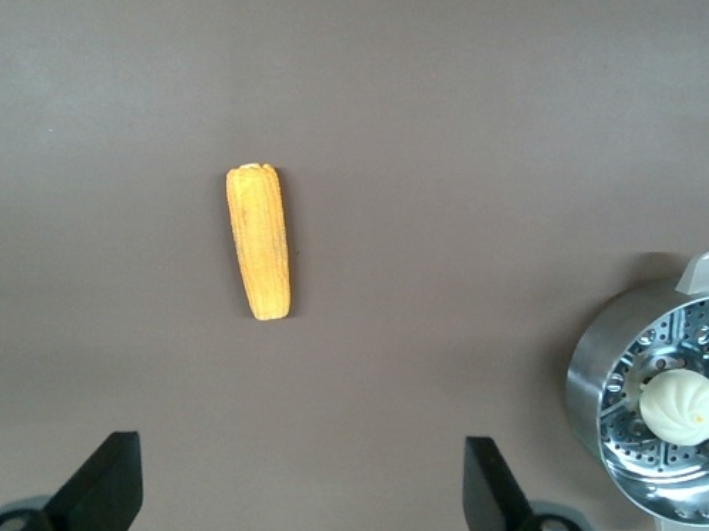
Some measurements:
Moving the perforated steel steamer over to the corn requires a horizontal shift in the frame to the left.
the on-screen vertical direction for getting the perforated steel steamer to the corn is up
